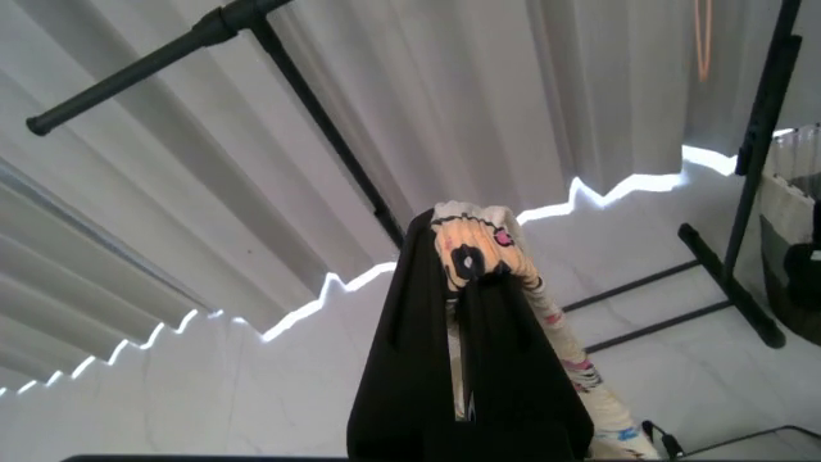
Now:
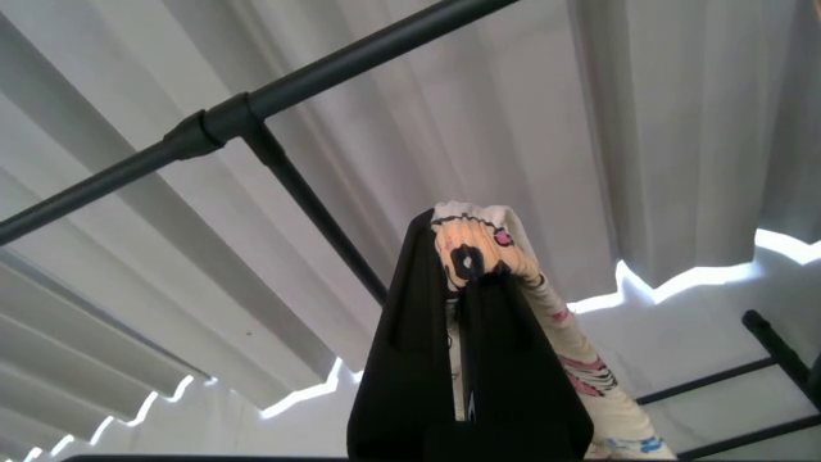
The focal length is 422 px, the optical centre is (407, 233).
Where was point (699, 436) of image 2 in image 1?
[633, 324]
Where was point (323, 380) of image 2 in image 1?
[317, 296]
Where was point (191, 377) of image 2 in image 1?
[195, 311]
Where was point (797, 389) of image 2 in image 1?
[714, 282]
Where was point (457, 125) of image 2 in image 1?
[427, 55]
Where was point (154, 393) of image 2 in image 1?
[161, 323]
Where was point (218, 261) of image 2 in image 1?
[218, 187]
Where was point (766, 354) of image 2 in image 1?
[693, 258]
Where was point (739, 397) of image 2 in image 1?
[670, 292]
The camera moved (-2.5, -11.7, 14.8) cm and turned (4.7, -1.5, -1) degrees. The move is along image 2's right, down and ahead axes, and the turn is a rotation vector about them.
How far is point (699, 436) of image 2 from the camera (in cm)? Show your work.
In image 1: (633, 324)
Lens distortion: small
With the camera's turn undone = (633, 324) rotated by (-4.7, 1.5, 1) degrees = (651, 367)
Parallax in y = 367 - 436 = -69 px
Pixels from centre = 367 - 233 = 134 px
Depth = (focal length * move down - pixels from centre * move ahead) / parallax = (422 * (-11.7) - 134 * 14.8) / (-69) = (-4937.4 - 1983.2) / (-69) = -6920.6 / (-69) = 100.3 cm
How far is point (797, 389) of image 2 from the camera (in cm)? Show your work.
In image 1: (714, 282)
Lens distortion: small
With the camera's turn undone = (714, 282) rotated by (-4.7, 1.5, 1) degrees = (734, 325)
Parallax in y = 325 - 389 = -64 px
Pixels from centre = 325 - 233 = 92 px
Depth = (focal length * move down - pixels from centre * move ahead) / parallax = (422 * (-11.7) - 92 * 14.8) / (-64) = (-4937.4 - 1361.6) / (-64) = -6299 / (-64) = 98.4 cm
